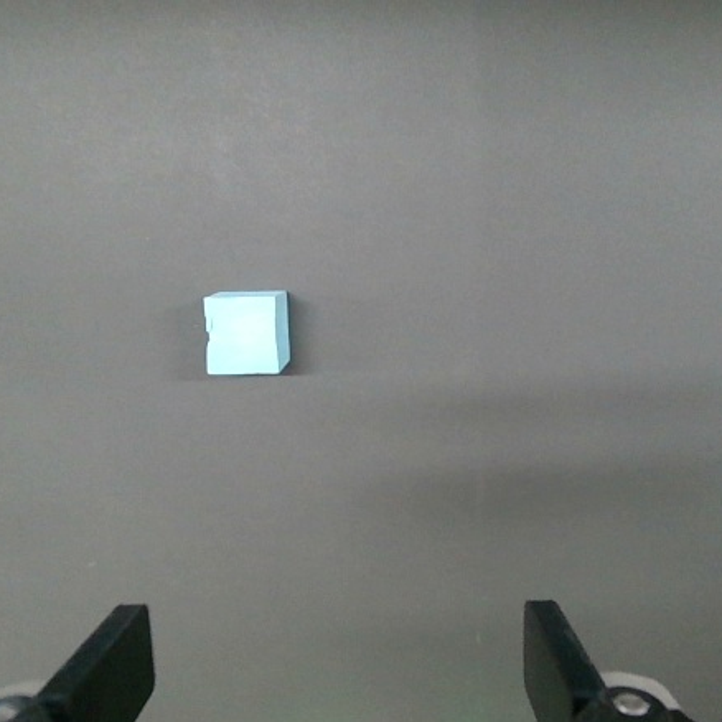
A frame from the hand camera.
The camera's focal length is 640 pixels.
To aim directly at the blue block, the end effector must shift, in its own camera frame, up.
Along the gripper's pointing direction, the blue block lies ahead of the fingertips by three hundred forty-seven millimetres.
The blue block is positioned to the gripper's left.
